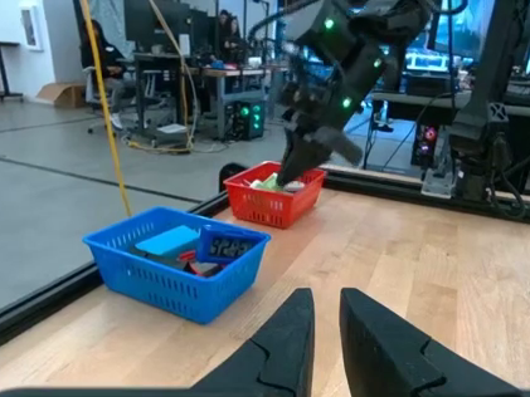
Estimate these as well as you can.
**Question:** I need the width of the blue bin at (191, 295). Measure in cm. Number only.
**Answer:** 16.9

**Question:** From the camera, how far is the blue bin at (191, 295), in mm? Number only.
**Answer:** 355

